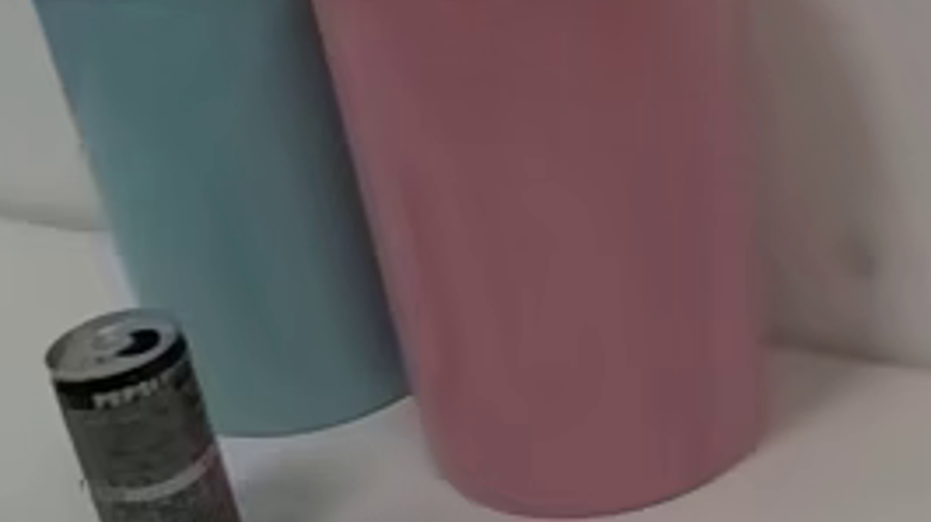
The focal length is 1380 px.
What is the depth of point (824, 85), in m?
0.560
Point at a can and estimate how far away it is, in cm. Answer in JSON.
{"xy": [145, 457], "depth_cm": 51.4}
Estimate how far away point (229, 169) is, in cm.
58.4
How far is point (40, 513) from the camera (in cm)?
61.4
